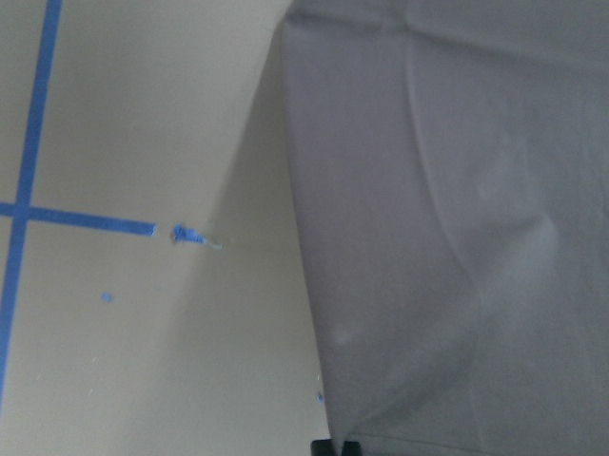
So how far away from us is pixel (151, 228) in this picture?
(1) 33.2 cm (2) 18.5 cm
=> 1
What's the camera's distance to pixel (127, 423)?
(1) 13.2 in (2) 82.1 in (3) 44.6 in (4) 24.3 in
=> 1
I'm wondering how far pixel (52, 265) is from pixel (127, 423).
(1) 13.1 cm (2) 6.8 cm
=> 1
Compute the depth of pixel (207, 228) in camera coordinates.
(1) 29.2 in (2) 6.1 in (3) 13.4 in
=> 3
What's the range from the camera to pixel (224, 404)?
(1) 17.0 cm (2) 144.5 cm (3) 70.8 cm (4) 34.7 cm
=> 4
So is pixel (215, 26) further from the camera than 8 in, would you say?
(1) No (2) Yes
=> 2
